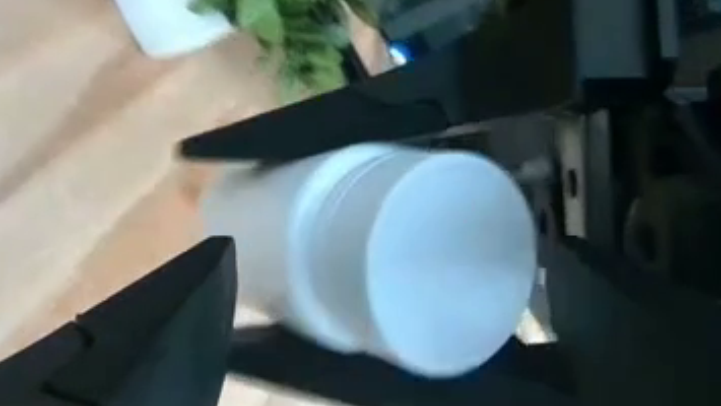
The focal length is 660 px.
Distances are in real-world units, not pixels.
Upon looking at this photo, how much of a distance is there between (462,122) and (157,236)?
10.36 inches

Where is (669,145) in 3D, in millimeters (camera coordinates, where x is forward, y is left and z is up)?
(123, -57, 11)

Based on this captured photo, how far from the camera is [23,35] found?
312 mm

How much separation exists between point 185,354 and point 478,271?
52mm

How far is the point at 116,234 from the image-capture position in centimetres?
33.0

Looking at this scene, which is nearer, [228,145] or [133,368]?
[133,368]

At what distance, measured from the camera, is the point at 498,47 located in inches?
4.69

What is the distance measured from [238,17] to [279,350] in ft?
0.683

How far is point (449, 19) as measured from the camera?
150.8 centimetres

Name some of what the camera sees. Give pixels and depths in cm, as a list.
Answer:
- pill bottle [380,254]: 10.6 cm

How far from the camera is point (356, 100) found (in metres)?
0.124

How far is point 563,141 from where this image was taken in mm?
136

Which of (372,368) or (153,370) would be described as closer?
(153,370)

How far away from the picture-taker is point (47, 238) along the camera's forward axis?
0.973 feet

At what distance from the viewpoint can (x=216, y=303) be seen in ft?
0.301

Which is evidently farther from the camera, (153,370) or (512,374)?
(512,374)

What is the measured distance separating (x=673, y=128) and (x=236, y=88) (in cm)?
36.1

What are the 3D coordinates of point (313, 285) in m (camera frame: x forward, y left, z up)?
(0.117, 0.008, -0.014)
